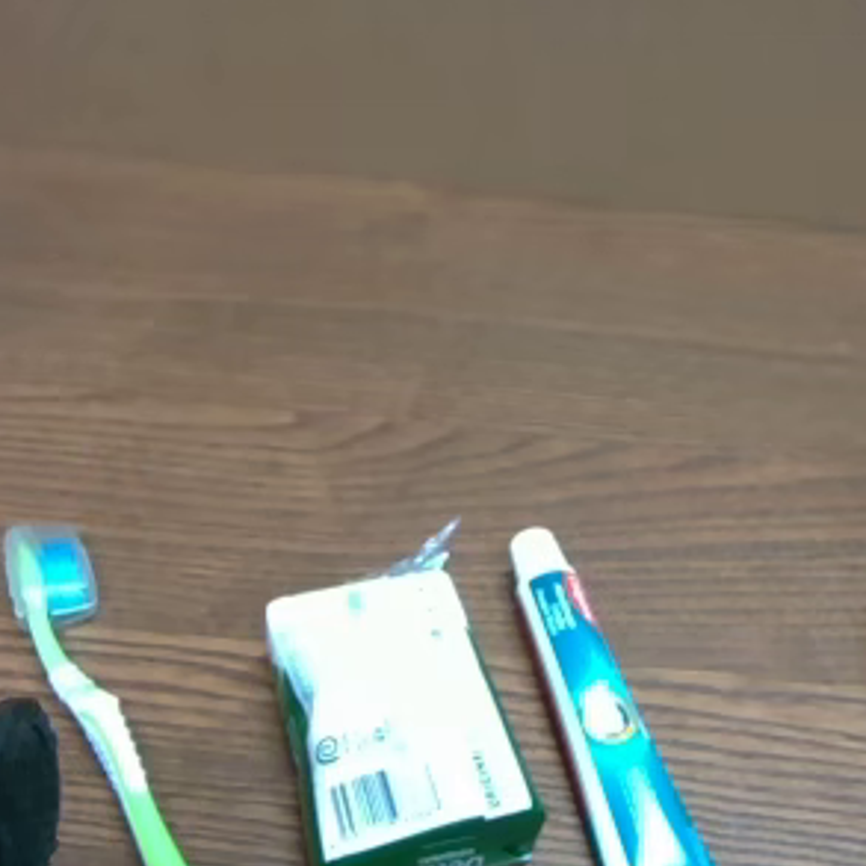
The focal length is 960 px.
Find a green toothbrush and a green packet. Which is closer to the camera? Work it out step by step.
Green toothbrush: pixel (48, 568), depth ≈ 30.1 cm
Green packet: pixel (424, 811), depth ≈ 22.9 cm
Compare the depths: 22.9 < 30.1
Closer: green packet
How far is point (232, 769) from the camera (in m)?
0.263
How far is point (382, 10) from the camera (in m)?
0.536
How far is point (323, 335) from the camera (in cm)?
44.9
